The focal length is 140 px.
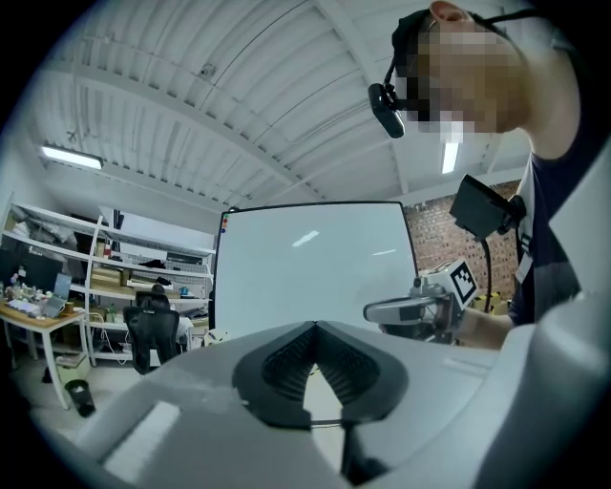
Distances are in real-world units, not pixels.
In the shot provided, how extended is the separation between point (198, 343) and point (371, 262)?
251.0cm

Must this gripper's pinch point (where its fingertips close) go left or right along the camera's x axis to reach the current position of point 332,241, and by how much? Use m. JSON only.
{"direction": "right", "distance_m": 0.119}

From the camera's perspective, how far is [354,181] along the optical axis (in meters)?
2.275

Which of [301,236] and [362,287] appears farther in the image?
[301,236]

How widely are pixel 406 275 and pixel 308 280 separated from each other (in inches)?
21.21

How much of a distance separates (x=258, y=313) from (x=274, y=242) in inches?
15.50

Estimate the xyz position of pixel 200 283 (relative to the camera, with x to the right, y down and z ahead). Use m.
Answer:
(-2.197, 0.709, 2.468)

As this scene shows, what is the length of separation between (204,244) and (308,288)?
4897 mm

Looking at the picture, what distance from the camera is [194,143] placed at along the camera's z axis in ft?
4.177

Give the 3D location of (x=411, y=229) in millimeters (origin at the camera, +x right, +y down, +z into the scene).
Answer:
(1708, -305, 2106)

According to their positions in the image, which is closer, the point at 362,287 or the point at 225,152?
the point at 362,287

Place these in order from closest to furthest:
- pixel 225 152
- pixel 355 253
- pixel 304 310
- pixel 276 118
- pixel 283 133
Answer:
pixel 304 310 < pixel 355 253 < pixel 276 118 < pixel 283 133 < pixel 225 152

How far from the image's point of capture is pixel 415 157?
1.591 metres

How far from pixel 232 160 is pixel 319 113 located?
1.274 meters

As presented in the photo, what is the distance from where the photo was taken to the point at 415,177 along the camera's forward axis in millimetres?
1968

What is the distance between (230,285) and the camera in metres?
0.736

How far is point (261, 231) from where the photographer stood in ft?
2.646

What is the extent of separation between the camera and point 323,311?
68.4cm

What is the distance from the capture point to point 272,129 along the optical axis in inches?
52.12

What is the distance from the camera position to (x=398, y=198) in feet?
7.584

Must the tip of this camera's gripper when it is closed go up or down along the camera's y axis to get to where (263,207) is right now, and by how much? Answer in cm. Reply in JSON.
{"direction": "up", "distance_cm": 30.2}

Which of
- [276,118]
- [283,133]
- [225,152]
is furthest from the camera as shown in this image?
[225,152]

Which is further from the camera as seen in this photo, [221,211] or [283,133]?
[221,211]

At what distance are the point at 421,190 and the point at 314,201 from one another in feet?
6.317

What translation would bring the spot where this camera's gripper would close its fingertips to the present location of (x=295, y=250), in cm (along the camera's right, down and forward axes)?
(-8.2, -3.9, 66.0)

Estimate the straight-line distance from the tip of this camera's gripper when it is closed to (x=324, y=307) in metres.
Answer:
0.633

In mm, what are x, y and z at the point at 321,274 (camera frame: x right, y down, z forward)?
(62, 137, 733)
